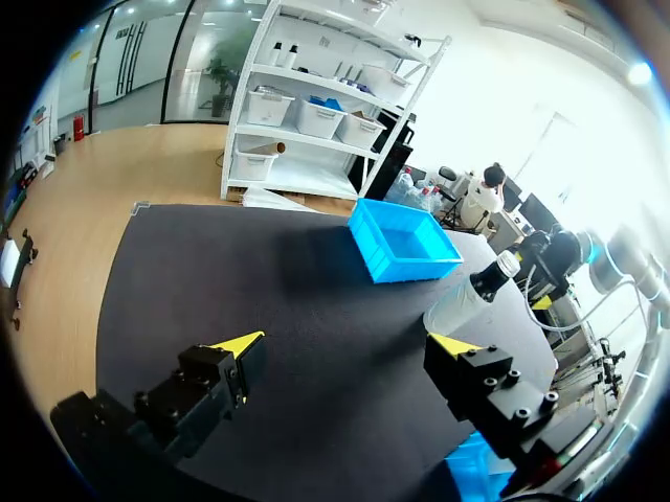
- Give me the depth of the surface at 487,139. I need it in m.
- 2.085 metres
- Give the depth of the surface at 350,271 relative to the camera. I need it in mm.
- 397 millimetres
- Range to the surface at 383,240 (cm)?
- 38.1 centimetres
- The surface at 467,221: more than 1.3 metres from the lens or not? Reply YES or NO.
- YES
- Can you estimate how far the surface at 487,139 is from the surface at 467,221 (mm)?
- 1250 millimetres
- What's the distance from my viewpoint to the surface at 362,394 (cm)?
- 25.0 centimetres
